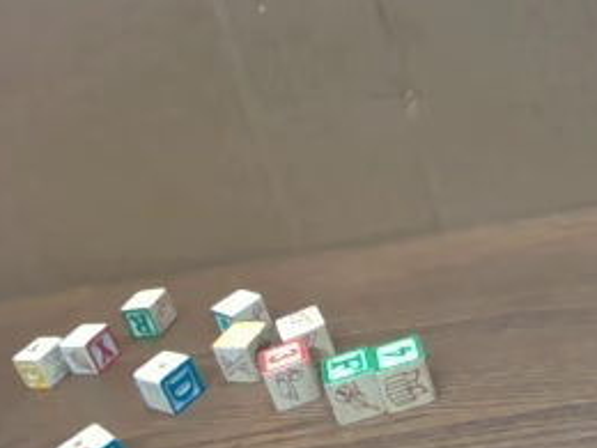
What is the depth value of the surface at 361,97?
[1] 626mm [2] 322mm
[1] 626mm
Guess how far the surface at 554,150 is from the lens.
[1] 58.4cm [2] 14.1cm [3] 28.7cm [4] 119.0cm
[1] 58.4cm
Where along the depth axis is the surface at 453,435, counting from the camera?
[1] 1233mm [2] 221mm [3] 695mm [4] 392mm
[4] 392mm
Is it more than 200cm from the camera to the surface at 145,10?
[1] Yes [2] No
[2] No
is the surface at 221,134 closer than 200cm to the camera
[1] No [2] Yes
[2] Yes
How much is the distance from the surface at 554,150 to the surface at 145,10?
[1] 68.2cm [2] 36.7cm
[2] 36.7cm
